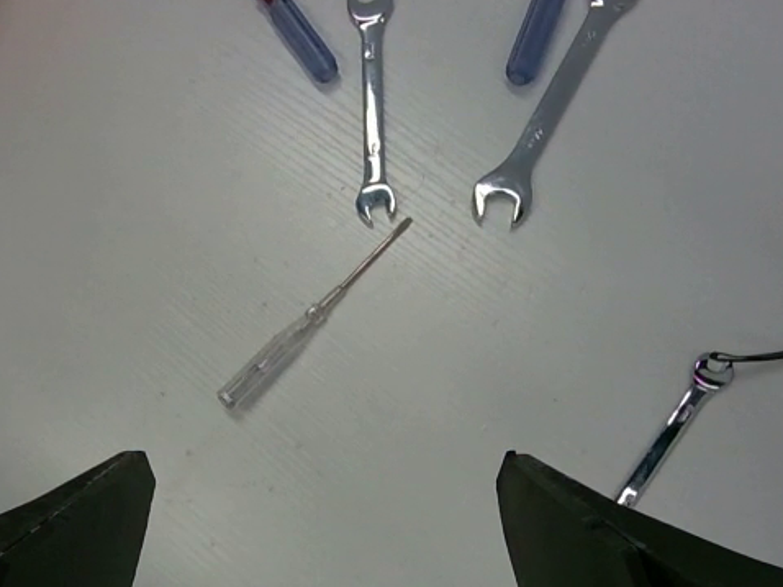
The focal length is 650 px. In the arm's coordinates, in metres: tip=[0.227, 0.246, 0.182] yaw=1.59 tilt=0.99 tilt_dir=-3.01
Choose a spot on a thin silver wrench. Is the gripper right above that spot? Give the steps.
Thin silver wrench: at (528, 156)
Spot straight below the gripper: (383, 460)
Offset right in the image ≈ 0.076 m
Offset up in the image ≈ 0.152 m
Image right, in the arm's axes = (cos(yaw), sin(yaw)) = (cos(1.59), sin(1.59)) = (-0.019, 1.000)
Image up, in the arm's axes = (-sin(yaw), cos(yaw)) = (-1.000, -0.019)
Move = offset right × image right + offset up × image up = 0.076 × (-0.019, 1.000) + 0.152 × (-1.000, -0.019) = (-0.153, 0.073) m
Goal = tip + move = (0.227, 0.246) + (-0.153, 0.073) = (0.074, 0.319) m
Length of the move = √((-0.153)² + 0.073²) = 0.170 m
Lined up (within 0.02 m)? 0.170 ≥ 0.02, so no
